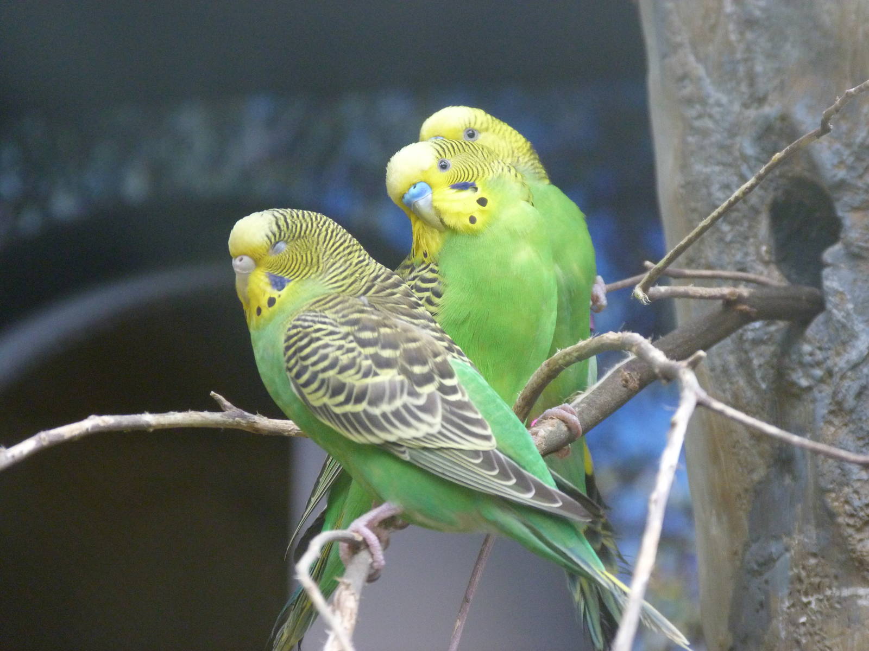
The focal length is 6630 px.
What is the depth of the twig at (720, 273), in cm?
208.0
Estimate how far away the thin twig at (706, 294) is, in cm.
207.0
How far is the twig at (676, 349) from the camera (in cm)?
204.5
